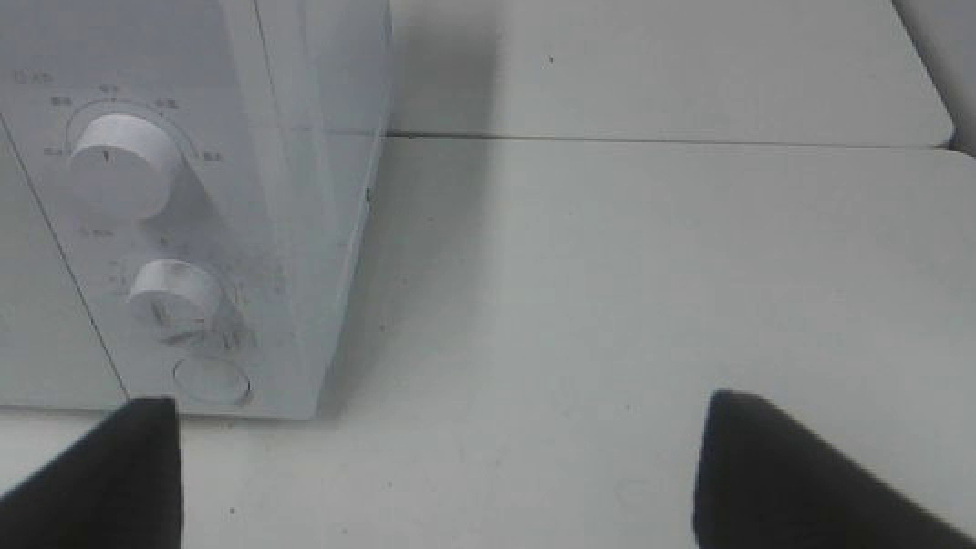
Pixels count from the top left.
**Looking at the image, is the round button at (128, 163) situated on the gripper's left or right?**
Left, no doubt.

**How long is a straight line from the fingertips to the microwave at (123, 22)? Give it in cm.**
That's about 22.9 cm.

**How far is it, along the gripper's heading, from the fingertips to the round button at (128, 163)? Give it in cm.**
Looks like 20.8 cm.

